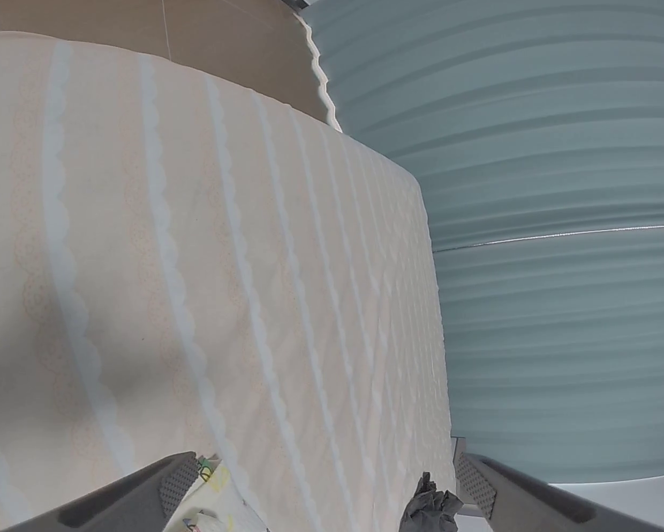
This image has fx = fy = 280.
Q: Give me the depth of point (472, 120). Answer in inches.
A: Around 49.3 in.
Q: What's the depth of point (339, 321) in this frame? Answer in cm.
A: 39.9 cm from the camera.
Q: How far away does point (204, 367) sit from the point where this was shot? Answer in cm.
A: 19.9 cm.
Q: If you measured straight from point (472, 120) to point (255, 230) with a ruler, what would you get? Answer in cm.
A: Roughly 141.8 cm.
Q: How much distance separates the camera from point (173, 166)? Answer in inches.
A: The depth is 8.4 in.
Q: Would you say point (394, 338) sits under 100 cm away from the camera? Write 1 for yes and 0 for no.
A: 1
